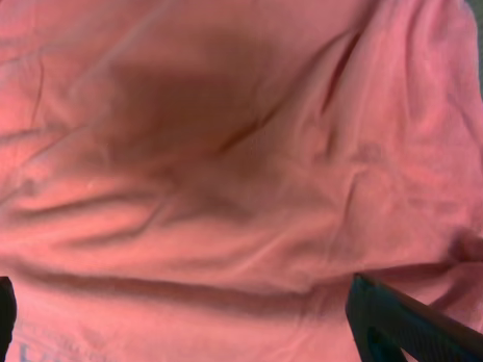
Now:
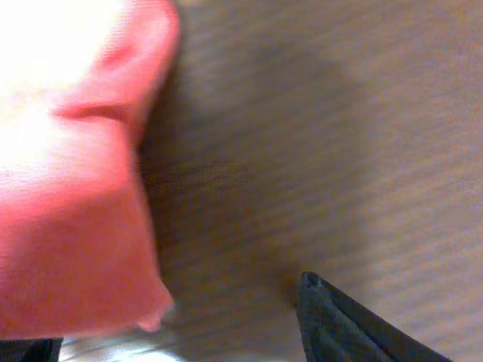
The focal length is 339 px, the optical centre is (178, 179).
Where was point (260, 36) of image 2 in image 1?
[189, 55]
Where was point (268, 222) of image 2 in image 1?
[197, 133]
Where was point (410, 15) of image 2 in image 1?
[250, 44]
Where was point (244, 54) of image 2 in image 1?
[182, 63]
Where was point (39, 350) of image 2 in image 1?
on the gripper
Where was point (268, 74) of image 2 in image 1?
[193, 71]
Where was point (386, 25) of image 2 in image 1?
[241, 48]
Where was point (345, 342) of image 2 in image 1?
on the gripper
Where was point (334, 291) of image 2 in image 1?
on the gripper
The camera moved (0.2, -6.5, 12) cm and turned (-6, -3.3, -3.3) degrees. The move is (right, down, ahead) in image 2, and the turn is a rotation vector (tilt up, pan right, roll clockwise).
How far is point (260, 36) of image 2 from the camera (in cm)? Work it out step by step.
Match in image 1: (189, 55)
Lens distortion: small
Corrected for the turn = (189, 55) rotated by (6, 3.3, 3.3) degrees = (218, 14)
Parallax in x = 218 - 260 = -42 px
Pixels from centre = 218 - 178 = 40 px
Depth = (focal length · move right - pixels from centre · move ahead) / parallax = (339 · 0.2 - 40 · 12) / (-42) = (67.8 - 480) / (-42) = -412.2 / (-42) = 9.8 cm
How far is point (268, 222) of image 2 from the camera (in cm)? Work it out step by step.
Match in image 1: (197, 133)
Lens distortion: small
Corrected for the turn = (197, 133) rotated by (6, 3.3, 3.3) degrees = (221, 98)
Parallax in y = 98 - 222 = -124 px
Pixels from centre = 98 - 179 = -81 px
Depth = (focal length · move down - pixels from centre · move ahead) / parallax = (339 · (-6.5) - (-81) · 12) / (-124) = (-2203.5 - (-972)) / (-124) = -1231.5 / (-124) = 9.9 cm
